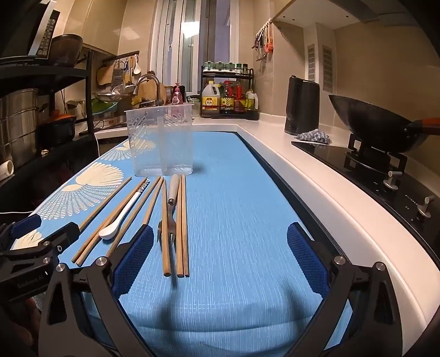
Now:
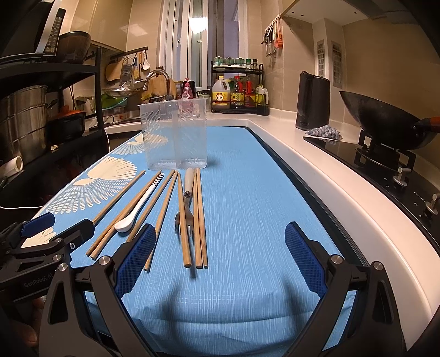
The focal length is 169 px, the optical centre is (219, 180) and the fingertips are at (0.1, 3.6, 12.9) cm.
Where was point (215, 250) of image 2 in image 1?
[196, 258]
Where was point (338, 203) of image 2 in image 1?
[325, 210]
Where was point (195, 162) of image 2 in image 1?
[181, 168]
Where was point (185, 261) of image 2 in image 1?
[164, 269]
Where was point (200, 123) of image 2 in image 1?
[186, 129]
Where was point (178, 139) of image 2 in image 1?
[164, 144]
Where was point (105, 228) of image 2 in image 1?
[90, 235]
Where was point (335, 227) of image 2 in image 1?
[322, 234]
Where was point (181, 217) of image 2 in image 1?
[163, 225]
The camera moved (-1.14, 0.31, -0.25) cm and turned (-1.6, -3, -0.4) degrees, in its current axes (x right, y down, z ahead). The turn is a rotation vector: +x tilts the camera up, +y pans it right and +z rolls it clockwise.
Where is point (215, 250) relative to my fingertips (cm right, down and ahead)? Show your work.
Same point in image 1: (196, 258)
Lens distortion: too large to triangulate
Depth by eye ~ 17.7 cm
Right of the camera ~ -0.5 cm
Down from the camera ~ 7.9 cm
Offset = (right, down, depth) - fingertips = (-0.5, 7.9, 17.7) - (0.1, 3.6, 12.9) = (-0.6, 4.3, 4.8) cm
If I closed now, would that point be between the fingertips? no
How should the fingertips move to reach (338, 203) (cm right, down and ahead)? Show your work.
Same point in image 1: (325, 210)
Lens distortion: too large to triangulate
Depth by eye ~ 18.6 cm
Right of the camera ~ 16.1 cm
Down from the camera ~ 3.2 cm
Offset = (right, down, depth) - fingertips = (16.1, 3.2, 18.6) - (0.1, 3.6, 12.9) = (16.0, -0.4, 5.7) cm
If I closed now, would that point be between the fingertips? no
